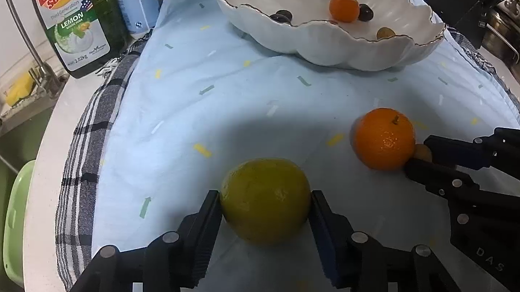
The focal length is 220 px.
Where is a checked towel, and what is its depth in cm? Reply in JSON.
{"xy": [93, 146], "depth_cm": 16.1}
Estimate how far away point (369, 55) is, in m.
0.160
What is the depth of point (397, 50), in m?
0.148
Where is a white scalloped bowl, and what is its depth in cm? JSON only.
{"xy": [339, 51], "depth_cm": 16.2}
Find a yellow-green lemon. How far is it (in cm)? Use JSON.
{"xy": [265, 200], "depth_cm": 9.4}
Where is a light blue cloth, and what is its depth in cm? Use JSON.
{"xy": [202, 109], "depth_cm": 17.9}
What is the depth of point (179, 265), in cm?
6.5
